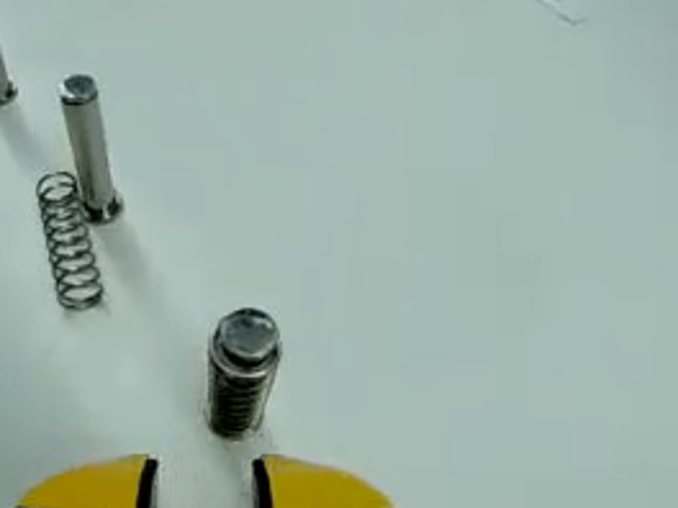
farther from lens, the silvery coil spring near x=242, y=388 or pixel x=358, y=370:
pixel x=358, y=370
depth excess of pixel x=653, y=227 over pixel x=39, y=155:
54 millimetres
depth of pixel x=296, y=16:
288 millimetres
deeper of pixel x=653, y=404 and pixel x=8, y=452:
pixel x=653, y=404
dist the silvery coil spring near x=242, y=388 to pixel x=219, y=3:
244 millimetres
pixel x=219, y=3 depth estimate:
282 millimetres
